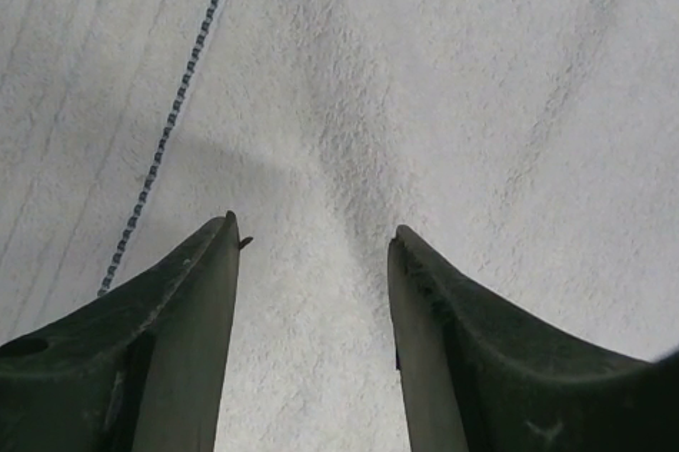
tcp to the towel at pixel 285,19 along the approach axis, how far
Give it in cm. Roughly is fine. 6 centimetres.
Is the closest approach of the TCP's axis to the towel at pixel 285,19 within 1 centimetre? No.
